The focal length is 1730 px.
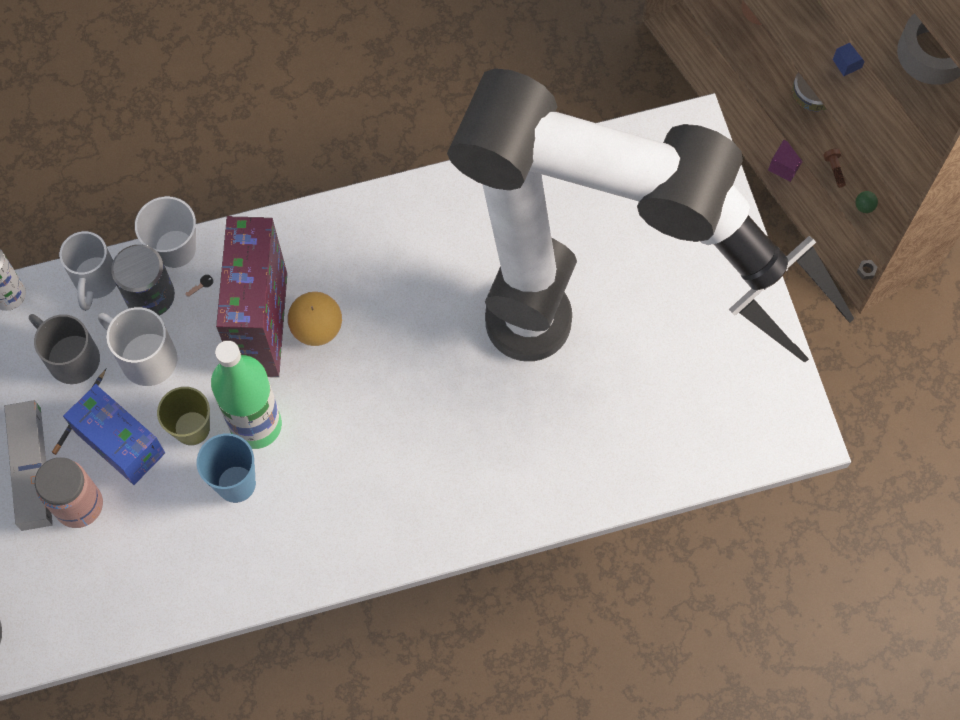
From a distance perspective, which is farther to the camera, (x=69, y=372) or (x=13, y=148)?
(x=13, y=148)

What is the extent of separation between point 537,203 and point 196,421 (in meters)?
0.66

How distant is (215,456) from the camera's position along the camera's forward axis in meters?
2.43

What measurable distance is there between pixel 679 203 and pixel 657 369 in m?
0.55

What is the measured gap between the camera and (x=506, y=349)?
8.254 ft

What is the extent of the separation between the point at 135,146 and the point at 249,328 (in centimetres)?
117.9

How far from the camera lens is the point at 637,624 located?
307.7 centimetres

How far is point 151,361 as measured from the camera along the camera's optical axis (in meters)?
2.45

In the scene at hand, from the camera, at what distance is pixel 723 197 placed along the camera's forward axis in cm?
205.6

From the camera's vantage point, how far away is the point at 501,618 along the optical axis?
10.108 feet

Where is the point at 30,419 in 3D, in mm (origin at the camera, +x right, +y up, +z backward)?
(-642, -85, -2472)

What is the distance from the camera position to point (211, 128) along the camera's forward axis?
341.7 cm

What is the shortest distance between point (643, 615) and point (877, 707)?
0.43 m

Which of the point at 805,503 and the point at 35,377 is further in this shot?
the point at 805,503

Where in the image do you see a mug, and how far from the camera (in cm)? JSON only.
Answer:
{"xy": [140, 345], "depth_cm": 254.6}

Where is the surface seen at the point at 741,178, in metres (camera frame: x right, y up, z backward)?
(0.399, 0.277, -2.644)

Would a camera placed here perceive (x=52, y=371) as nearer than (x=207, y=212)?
Yes

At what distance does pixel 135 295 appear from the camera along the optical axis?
8.130ft
